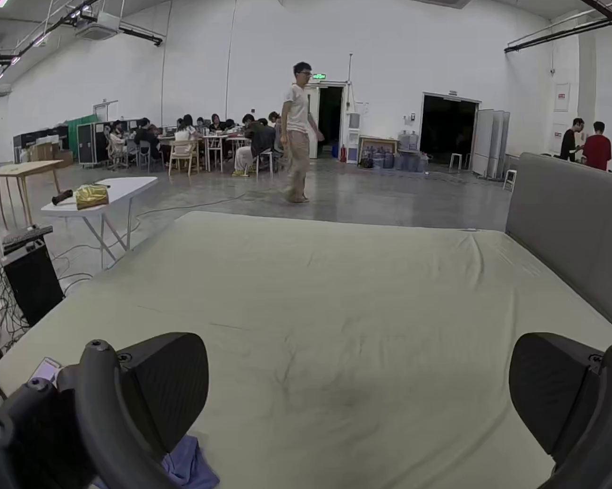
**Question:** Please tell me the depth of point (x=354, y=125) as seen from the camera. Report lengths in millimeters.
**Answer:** 6290mm

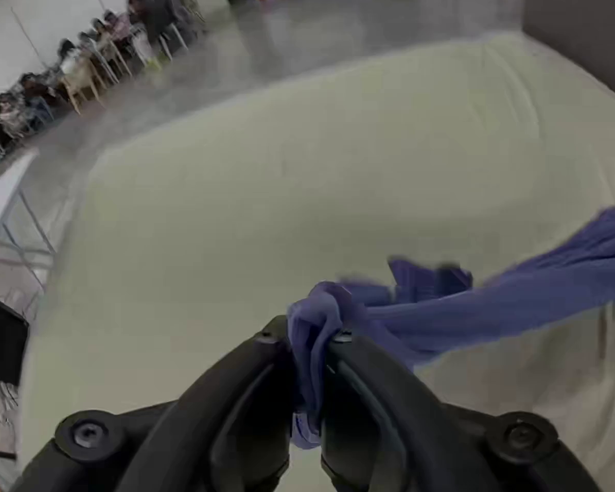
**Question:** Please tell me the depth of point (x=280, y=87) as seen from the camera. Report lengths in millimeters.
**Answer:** 941mm

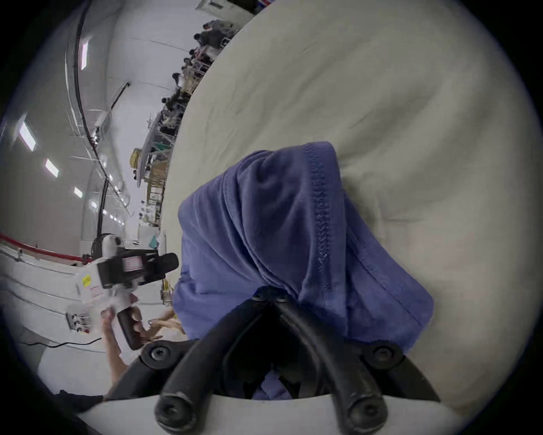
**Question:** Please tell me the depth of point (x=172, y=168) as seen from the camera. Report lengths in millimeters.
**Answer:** 780mm

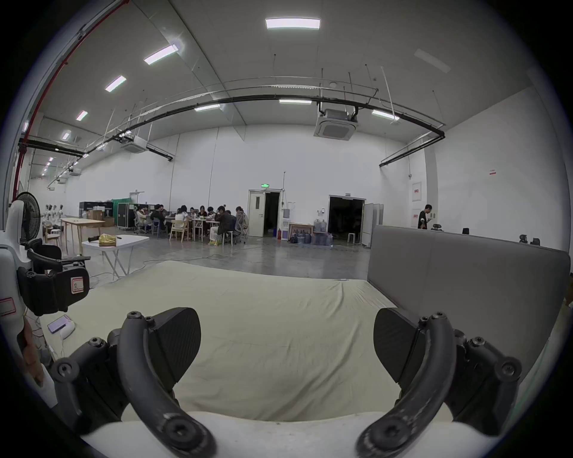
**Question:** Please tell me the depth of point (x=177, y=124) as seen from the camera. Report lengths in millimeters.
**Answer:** 6115mm

